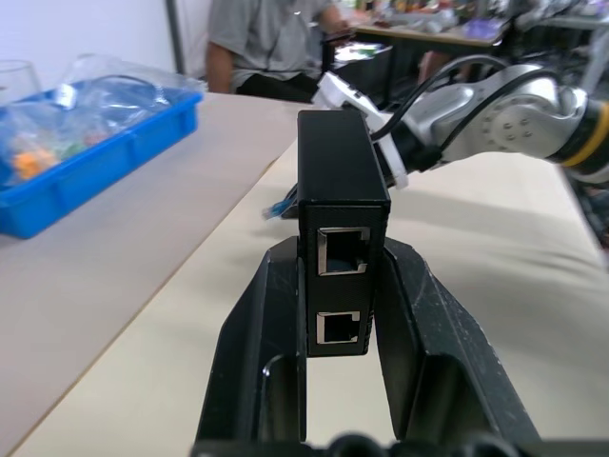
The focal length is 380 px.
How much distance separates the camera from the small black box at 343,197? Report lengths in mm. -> 77 mm
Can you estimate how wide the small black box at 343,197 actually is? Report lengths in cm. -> 1.8 cm
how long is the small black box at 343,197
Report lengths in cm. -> 6.8 cm
